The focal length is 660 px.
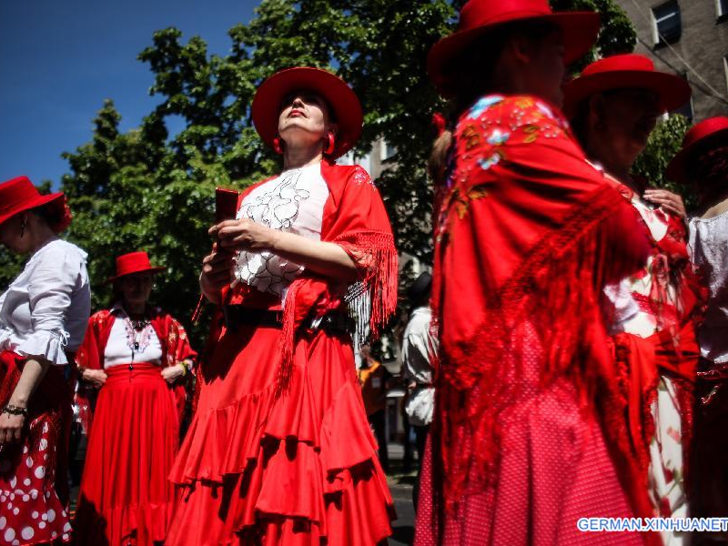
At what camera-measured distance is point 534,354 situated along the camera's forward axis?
1.42 metres

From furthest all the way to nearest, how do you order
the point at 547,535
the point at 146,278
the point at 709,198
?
1. the point at 146,278
2. the point at 709,198
3. the point at 547,535

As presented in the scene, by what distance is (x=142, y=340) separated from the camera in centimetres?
560

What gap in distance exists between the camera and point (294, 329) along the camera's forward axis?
2.61 m

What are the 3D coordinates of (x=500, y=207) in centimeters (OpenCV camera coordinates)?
(31, -15, 149)

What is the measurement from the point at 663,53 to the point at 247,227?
17.6m

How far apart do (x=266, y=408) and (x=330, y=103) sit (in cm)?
152

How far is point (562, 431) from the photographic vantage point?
1.38 m

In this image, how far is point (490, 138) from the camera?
1.54 m

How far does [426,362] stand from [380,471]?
8.09 feet

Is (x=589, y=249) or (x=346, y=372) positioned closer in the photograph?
(x=589, y=249)

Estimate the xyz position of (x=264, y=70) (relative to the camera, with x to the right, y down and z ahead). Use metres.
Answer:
(-2.08, -4.24, 13.81)

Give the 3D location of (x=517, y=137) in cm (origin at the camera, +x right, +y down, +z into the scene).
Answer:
(35, -31, 149)

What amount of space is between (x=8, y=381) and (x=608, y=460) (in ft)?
10.2

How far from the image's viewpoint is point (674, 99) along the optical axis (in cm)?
266

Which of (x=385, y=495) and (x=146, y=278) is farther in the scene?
(x=146, y=278)

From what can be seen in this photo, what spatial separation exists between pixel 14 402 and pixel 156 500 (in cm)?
212

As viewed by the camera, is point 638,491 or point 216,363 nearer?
point 638,491

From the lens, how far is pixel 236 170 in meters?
14.8

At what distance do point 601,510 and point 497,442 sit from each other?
0.24 meters

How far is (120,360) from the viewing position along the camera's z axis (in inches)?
215

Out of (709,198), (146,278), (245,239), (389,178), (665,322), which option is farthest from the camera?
(389,178)

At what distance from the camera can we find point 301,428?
2.46 metres
